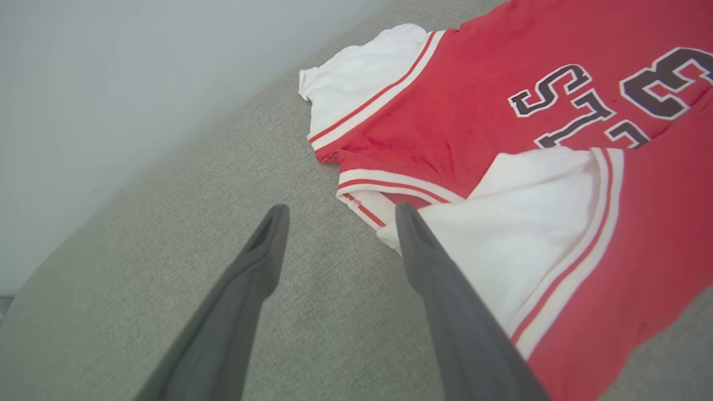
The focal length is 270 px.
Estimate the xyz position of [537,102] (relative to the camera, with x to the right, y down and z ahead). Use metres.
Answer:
(0.143, -0.071, 0.212)

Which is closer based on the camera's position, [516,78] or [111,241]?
[516,78]

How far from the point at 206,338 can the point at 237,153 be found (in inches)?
9.77

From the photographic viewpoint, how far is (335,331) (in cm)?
17.5

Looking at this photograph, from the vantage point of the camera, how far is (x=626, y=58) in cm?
21.1

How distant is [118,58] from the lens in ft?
1.116

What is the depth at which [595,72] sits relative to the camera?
0.212 meters

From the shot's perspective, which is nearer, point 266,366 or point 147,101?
point 266,366

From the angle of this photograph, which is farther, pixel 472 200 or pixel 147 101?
pixel 147 101

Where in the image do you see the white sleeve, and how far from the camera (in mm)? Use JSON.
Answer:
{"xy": [518, 223], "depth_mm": 161}

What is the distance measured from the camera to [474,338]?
0.059 metres

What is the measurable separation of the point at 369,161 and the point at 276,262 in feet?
0.447

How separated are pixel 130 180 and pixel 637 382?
2.084 feet

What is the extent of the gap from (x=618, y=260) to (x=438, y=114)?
0.496 ft

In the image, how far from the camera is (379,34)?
0.318 m

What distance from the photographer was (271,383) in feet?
0.558

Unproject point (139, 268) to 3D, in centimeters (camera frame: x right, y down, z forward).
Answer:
(-19.7, 7.0, 24.2)

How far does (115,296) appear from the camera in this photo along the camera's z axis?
0.776 ft
